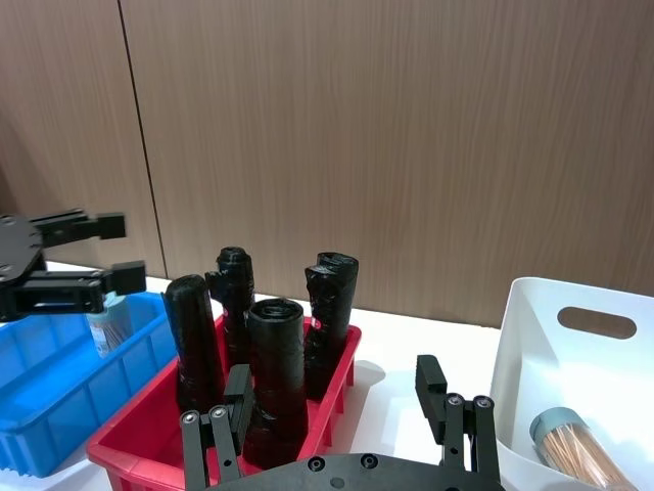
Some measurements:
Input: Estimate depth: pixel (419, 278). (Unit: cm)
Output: Around 61.3 cm.
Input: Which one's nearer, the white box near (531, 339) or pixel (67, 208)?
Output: The white box near (531, 339).
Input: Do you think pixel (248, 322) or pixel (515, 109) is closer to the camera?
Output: Pixel (248, 322).
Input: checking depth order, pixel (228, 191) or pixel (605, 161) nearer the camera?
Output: Pixel (605, 161).
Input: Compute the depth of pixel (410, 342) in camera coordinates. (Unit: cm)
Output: Around 57.1 cm.
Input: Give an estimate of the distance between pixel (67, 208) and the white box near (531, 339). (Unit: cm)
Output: Around 83.7 cm.
